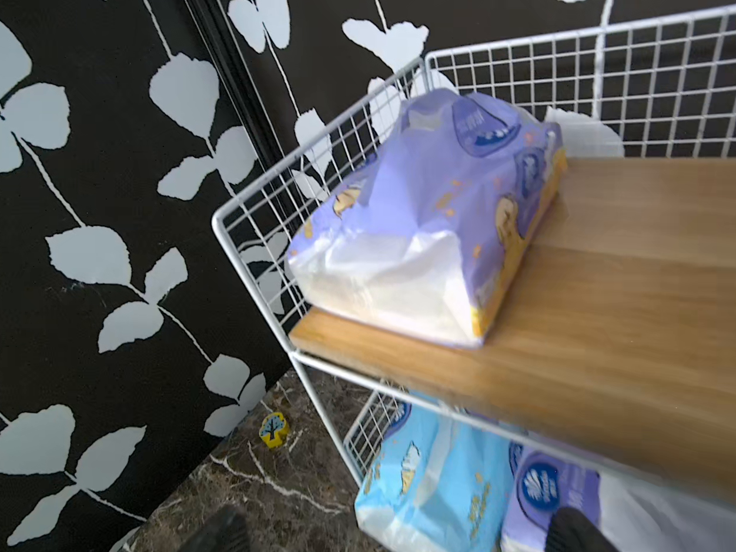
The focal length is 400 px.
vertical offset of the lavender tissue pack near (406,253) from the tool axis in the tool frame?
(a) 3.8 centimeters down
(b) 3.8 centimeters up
b
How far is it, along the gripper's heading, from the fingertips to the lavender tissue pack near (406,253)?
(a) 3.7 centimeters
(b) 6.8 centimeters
b
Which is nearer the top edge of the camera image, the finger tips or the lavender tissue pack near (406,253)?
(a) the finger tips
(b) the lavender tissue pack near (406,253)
b
